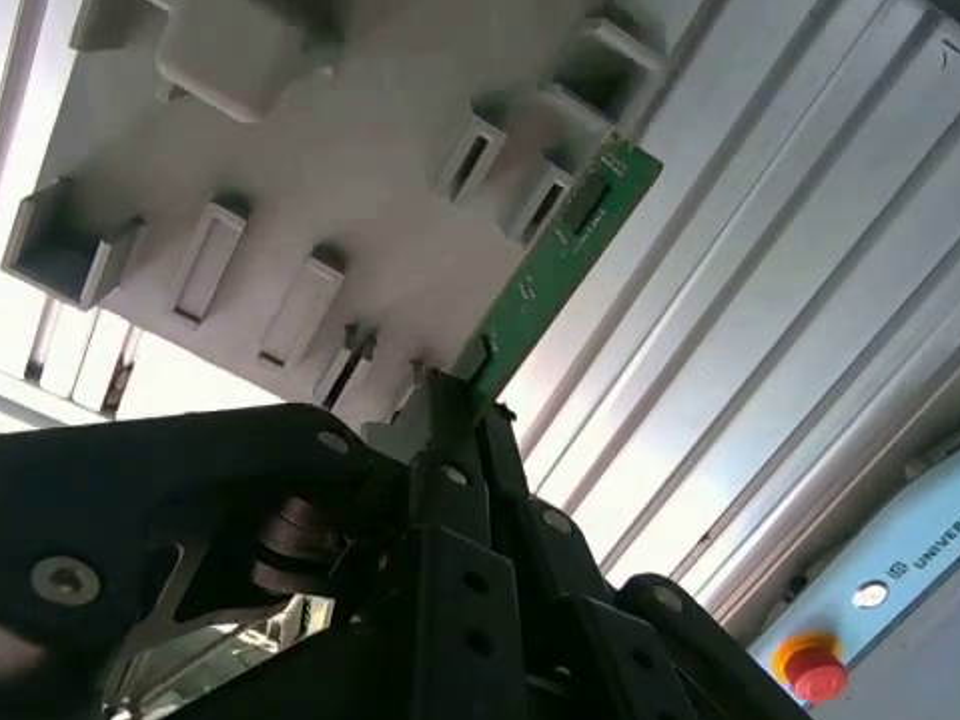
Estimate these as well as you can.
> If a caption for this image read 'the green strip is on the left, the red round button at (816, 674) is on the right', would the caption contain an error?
No
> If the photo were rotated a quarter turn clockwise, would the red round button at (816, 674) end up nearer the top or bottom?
Bottom
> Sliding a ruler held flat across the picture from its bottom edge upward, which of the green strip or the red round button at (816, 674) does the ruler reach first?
The red round button
